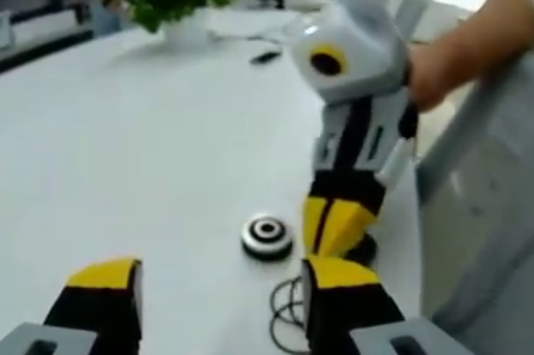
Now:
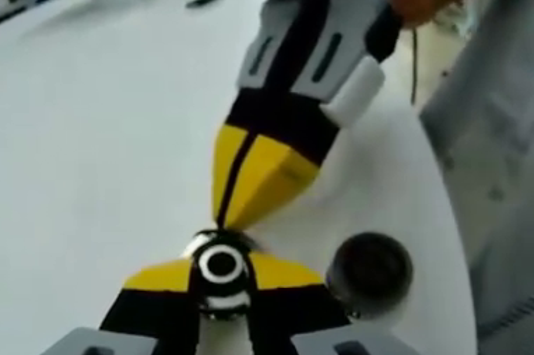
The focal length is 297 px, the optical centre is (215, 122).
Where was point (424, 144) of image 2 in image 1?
[412, 186]
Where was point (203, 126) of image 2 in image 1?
[260, 159]
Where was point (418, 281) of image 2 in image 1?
[385, 265]
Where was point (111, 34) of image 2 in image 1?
[187, 78]
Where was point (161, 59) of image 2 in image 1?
[231, 107]
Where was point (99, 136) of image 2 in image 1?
[187, 157]
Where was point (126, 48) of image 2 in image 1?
[202, 93]
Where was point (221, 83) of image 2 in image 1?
[280, 132]
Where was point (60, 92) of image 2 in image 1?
[151, 121]
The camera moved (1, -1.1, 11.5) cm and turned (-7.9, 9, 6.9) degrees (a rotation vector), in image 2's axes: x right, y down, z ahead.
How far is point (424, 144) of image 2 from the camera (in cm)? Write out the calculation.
Match in image 1: (412, 186)
Lens distortion: too large to triangulate
Depth ~ 19.7 cm
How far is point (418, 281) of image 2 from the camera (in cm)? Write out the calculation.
Match in image 1: (385, 265)
Lens distortion: too large to triangulate
Depth ~ 11.2 cm
